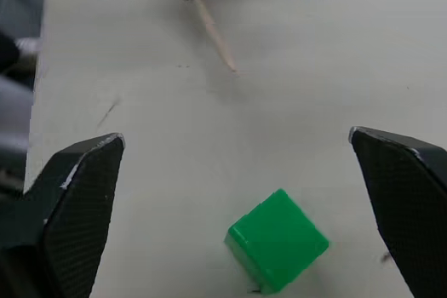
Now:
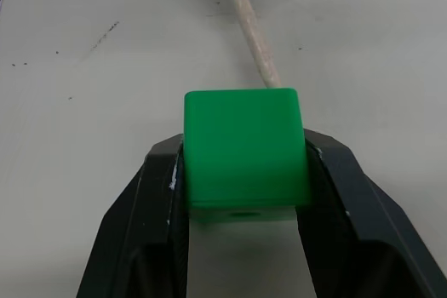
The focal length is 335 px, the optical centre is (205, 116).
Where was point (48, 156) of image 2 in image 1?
hidden
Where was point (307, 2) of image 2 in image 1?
[252, 80]
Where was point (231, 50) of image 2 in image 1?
[200, 115]
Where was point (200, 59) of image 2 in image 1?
[180, 121]
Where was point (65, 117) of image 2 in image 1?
hidden
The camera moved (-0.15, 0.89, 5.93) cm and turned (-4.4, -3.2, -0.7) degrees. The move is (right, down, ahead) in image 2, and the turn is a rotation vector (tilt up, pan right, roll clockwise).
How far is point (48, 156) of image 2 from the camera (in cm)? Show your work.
Same point in image 1: hidden, so can't triangulate
Depth by eye ≈ 10.4 cm
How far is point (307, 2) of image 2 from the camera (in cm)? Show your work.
Same point in image 1: (252, 80)
Lens distortion: small
Without the rotation = (252, 80) rotated by (4.4, 3.2, 0.7) degrees = (273, 54)
Disparity in y = 54 − 2 = 52 px
Pixels from centre = 54 − 116 = -62 px
Depth = (focal length × move down − pixels from centre × move ahead) ÷ disparity = (335 × 0.89 − (-62) × 5.93) ÷ 52 = (298.15 − (-367.66)) ÷ 52 = 665.81 ÷ 52 = 12.8 cm
